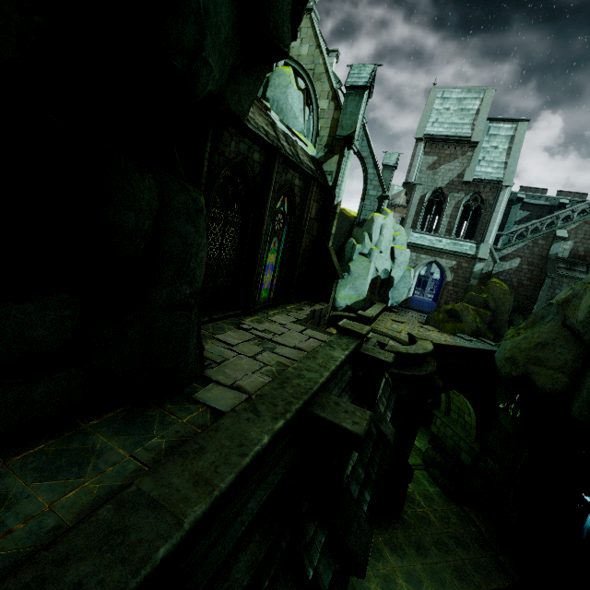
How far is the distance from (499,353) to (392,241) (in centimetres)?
1293

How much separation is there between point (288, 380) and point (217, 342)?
335 cm

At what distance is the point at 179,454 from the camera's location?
308 cm

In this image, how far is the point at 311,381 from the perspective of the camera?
5297 mm

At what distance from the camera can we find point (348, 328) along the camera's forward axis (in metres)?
8.55

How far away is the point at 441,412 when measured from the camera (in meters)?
21.2

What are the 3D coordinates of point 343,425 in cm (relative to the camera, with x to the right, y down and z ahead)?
(82, 221, 500)

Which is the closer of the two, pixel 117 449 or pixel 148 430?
pixel 117 449

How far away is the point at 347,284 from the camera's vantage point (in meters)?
24.1

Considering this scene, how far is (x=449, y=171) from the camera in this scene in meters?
27.5

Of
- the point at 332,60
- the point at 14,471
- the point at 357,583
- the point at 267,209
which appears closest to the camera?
the point at 14,471

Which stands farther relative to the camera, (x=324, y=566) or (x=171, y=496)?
(x=324, y=566)

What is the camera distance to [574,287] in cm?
1378

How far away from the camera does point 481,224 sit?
26.8 metres

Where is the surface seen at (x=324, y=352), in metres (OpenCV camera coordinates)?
(0.67, 1.33, 6.79)

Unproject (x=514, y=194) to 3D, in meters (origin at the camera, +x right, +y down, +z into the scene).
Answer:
(20.86, -9.49, 27.98)

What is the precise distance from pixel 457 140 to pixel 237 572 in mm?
32771

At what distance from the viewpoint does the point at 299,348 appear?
8.52 m

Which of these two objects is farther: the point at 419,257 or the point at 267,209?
the point at 419,257

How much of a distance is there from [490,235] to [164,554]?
3122 cm

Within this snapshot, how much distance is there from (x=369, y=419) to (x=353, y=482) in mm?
2154

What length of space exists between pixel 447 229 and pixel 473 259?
12.1 feet

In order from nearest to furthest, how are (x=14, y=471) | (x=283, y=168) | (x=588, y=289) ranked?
(x=14, y=471), (x=283, y=168), (x=588, y=289)
